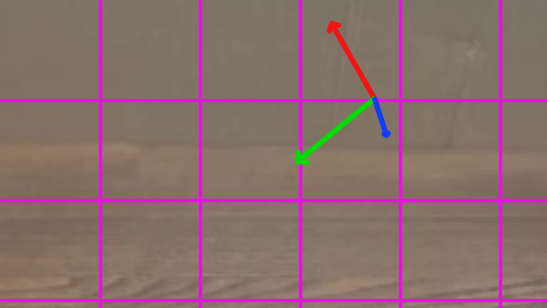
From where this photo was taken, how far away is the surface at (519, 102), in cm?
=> 64.5 cm
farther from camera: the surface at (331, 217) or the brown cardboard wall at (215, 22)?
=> the brown cardboard wall at (215, 22)
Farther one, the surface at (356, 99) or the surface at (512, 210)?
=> the surface at (356, 99)
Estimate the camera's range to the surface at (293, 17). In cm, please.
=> 56.8 cm
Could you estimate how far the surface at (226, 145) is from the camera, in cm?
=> 60.7 cm
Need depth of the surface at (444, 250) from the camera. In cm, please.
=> 44.9 cm
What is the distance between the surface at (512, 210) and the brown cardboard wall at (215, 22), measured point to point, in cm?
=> 33.8 cm
